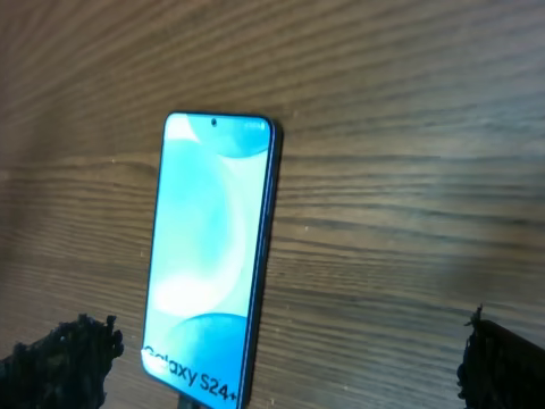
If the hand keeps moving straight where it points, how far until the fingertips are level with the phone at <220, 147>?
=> 11.3 cm
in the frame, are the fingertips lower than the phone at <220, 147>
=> Yes
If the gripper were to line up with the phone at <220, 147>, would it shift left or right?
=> Left
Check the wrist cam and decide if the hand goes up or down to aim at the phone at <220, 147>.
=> Up
